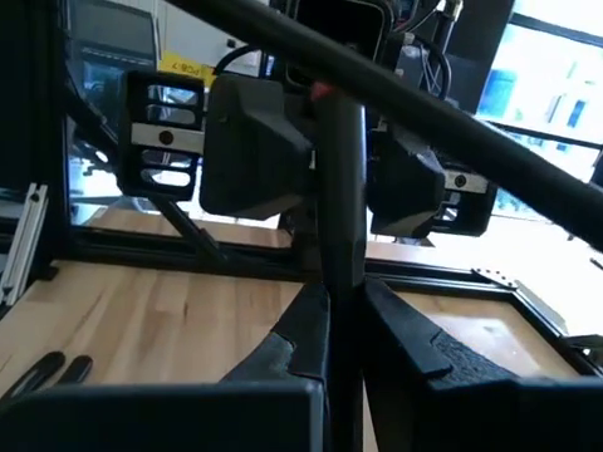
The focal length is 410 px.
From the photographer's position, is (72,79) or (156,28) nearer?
(72,79)

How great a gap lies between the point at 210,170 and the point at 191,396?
5.41 inches

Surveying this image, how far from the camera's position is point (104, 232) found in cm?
61.3

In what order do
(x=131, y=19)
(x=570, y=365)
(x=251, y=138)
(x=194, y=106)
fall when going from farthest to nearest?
(x=131, y=19)
(x=570, y=365)
(x=194, y=106)
(x=251, y=138)

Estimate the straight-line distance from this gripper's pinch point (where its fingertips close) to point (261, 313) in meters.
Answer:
0.451

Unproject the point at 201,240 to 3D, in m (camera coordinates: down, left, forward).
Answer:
(0.021, 0.143, 0.585)

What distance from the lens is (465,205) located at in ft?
0.692

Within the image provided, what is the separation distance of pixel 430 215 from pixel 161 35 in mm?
2614

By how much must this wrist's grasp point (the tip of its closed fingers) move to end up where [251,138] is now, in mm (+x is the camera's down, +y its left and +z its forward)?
(-50, 30, 37)

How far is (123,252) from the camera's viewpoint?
1.907 feet

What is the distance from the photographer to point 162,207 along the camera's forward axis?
55.0cm

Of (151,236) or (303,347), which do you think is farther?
(151,236)

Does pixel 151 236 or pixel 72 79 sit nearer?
pixel 72 79

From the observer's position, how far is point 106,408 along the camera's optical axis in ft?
0.114

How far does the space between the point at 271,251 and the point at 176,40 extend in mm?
2161

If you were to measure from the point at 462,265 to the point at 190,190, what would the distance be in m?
0.687

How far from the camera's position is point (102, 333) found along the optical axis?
0.453m

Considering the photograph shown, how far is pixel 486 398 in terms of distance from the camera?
0.040 meters

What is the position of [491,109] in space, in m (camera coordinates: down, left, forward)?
(-1.004, -1.645, 3.476)

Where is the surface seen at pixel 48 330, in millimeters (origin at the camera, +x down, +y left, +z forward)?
(114, 275, 442)

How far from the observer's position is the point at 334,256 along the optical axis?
9.8cm

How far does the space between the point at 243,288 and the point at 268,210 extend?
46.6 cm

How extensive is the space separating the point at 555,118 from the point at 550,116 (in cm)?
5.2

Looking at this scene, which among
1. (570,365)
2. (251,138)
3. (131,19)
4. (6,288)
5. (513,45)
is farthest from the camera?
(513,45)

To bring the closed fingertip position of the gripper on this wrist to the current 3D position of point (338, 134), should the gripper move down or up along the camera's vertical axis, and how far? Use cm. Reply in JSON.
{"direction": "up", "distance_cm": 4.1}

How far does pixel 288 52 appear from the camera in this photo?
2.54 inches

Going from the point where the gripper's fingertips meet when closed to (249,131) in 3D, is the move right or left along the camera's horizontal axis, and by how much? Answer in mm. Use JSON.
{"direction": "left", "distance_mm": 31}
